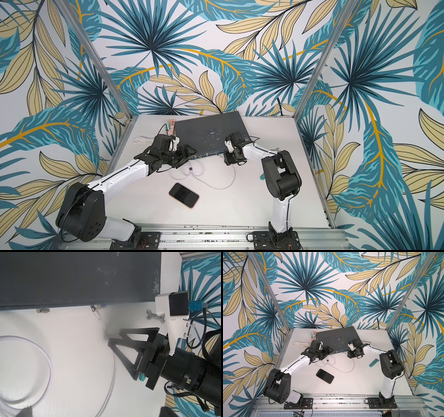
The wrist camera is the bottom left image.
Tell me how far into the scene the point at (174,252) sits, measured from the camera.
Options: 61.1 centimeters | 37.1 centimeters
61.1 centimeters
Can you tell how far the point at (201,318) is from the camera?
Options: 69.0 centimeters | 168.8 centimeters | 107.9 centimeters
69.0 centimeters
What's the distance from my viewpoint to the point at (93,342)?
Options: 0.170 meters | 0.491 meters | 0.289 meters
0.289 meters
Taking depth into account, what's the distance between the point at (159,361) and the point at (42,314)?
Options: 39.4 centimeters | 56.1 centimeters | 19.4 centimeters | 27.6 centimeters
19.4 centimeters
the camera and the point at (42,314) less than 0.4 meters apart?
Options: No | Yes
Yes
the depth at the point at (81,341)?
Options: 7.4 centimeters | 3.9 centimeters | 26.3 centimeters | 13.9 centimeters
26.3 centimeters
